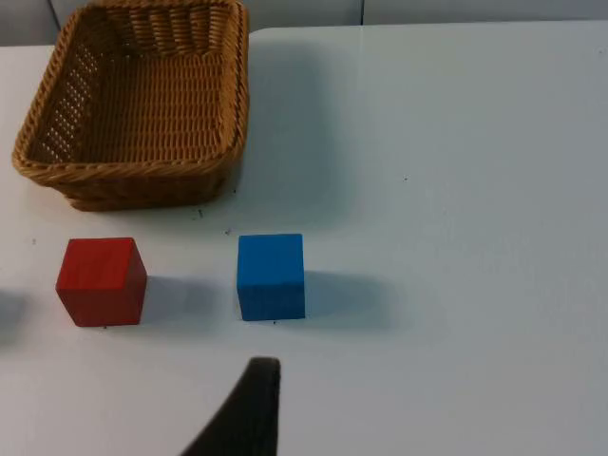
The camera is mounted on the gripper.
**Question:** If the red cube at x=100, y=289 were nudged slightly to the left in the image, would the gap between it and the blue cube at x=271, y=258 in the photo shrink?
**Answer:** no

**Question:** To carry something from the blue cube at x=271, y=258 over to the red cube at x=100, y=289, which direction in the camera image does the arm travel, left or right?
**Answer:** left

**Question:** If air were blown at the basket at x=136, y=123 from the outside inward toward the photo's middle, which way would the basket at x=136, y=123 be pushed, right or left?
**Answer:** right

**Question:** Does dragging the basket at x=136, y=123 rightward take it away from the middle of the image?
**Answer:** no

